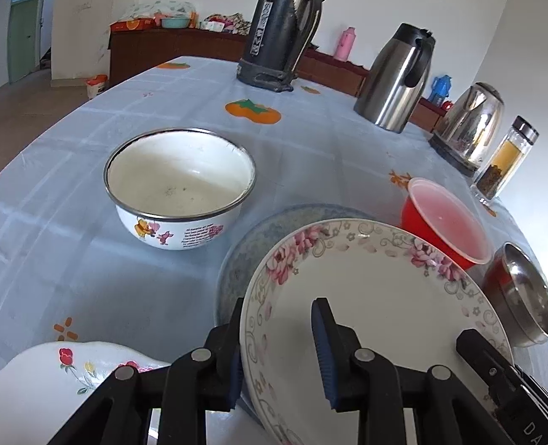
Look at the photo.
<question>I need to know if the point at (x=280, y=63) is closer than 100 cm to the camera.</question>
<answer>yes</answer>
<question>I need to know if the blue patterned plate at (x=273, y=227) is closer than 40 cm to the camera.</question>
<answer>yes</answer>
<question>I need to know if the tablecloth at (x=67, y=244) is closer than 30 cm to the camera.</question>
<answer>yes</answer>
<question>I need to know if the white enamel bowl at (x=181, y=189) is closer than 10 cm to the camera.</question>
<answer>no</answer>
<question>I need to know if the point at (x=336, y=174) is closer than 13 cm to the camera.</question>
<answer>no</answer>
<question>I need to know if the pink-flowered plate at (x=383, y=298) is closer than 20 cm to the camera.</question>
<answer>yes</answer>
